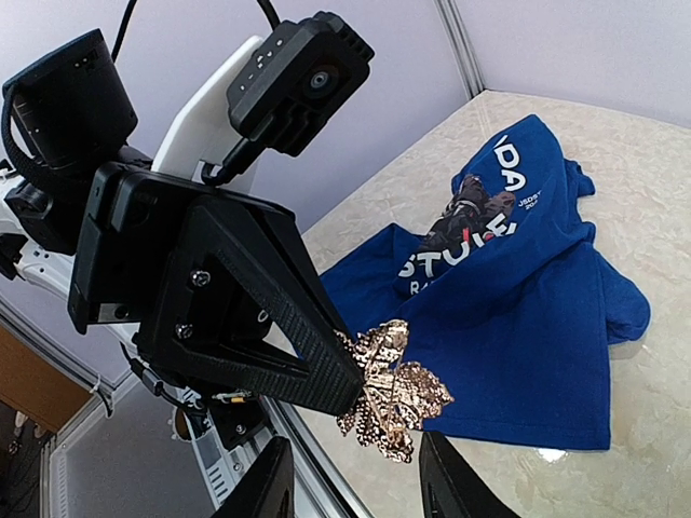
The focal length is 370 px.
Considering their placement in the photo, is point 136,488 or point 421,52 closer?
point 136,488

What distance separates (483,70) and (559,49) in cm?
22.0

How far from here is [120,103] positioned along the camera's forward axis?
0.142 meters

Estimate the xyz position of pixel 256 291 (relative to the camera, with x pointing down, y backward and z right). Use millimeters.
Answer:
(10, -107, -27)

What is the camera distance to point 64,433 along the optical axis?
546mm

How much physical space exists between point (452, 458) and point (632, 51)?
0.674 metres

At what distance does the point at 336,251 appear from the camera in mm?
563

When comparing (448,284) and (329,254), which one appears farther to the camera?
(329,254)

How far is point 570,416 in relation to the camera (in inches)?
10.13

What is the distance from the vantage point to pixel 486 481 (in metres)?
0.258

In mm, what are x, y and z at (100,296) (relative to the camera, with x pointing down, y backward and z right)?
(12, -106, -84)

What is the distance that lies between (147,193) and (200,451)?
422 mm

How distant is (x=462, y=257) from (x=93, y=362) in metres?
0.633

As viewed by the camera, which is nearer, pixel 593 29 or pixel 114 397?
pixel 593 29

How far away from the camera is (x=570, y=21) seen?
18.34 inches

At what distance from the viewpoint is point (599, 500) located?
20.1cm

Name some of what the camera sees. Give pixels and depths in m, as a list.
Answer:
- garment [529,345]: 0.316 m
- brooch [391,386]: 0.094 m

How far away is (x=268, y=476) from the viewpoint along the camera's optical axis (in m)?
0.073
